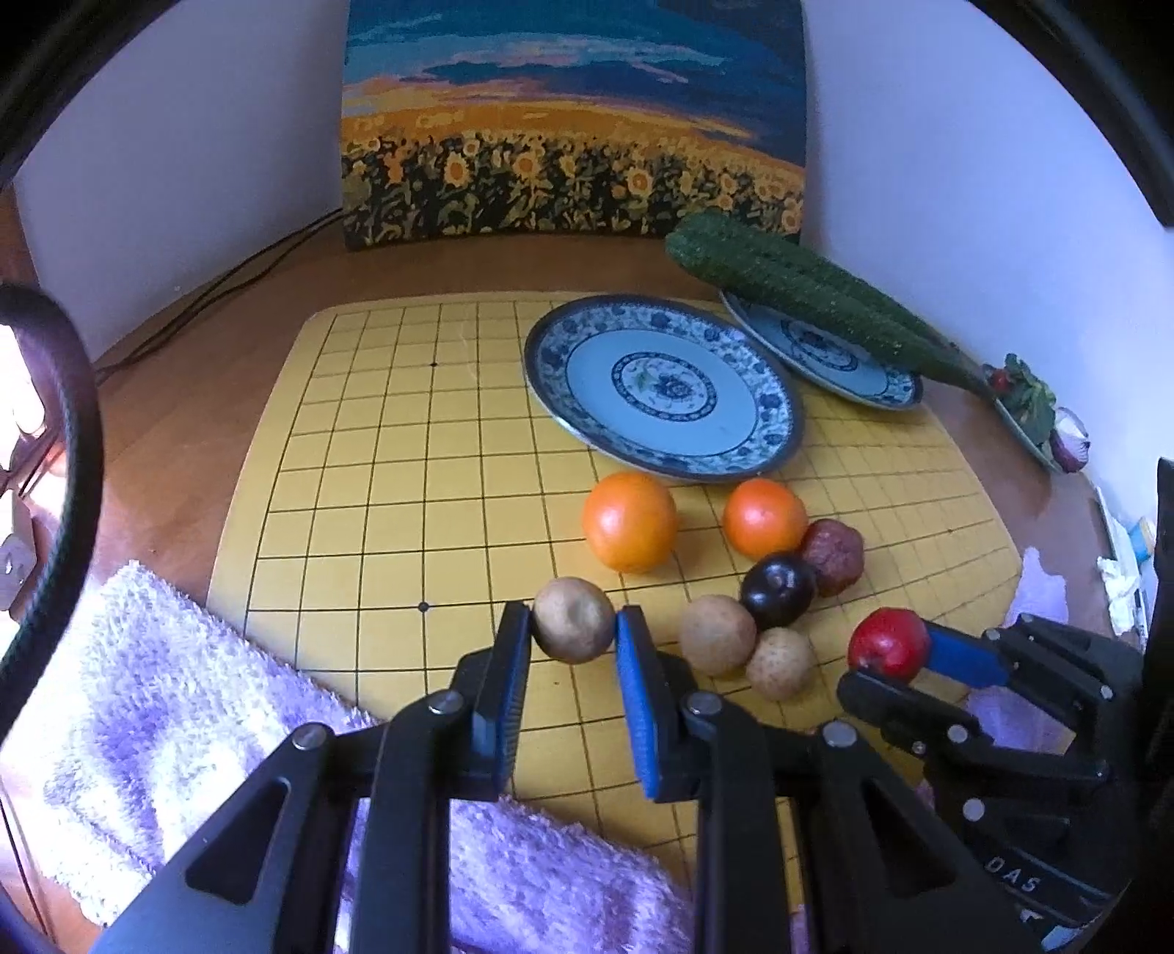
In a depth image where larger numbers mean farther from the camera, which would have the larger value, the small brown fruit at (x=573, y=618) or the sunflower painting?
Answer: the sunflower painting
Scanning the photo from top to bottom, do you reach the small brown fruit at (x=573, y=618) after the sunflower painting?
Answer: yes
Suppose a lens blur is added that grows stronger with distance from the camera. Which of the small brown fruit at (x=573, y=618) or the sunflower painting would be more blurred?
Answer: the sunflower painting
Using screen coordinates where y increases downward, is the dy needed to move a cursor from the small brown fruit at (x=573, y=618) to the sunflower painting positive or negative?
Answer: negative
